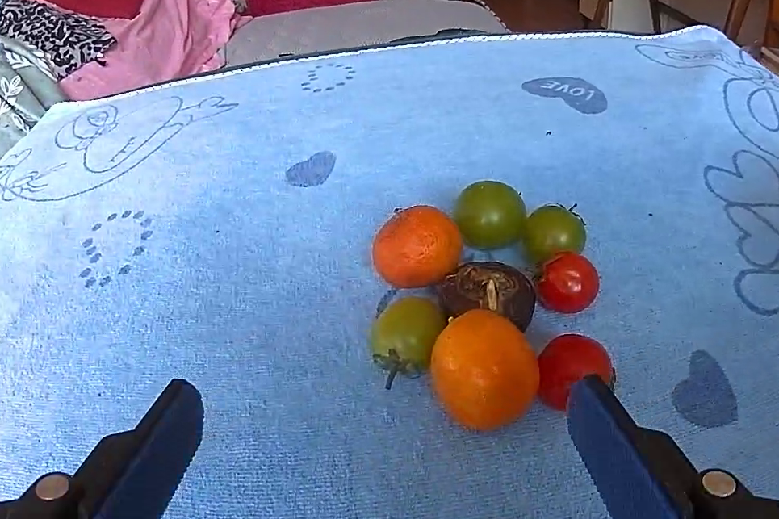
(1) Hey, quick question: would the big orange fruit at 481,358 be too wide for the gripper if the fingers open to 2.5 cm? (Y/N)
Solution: Y
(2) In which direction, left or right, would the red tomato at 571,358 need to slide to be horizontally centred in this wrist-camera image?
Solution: left
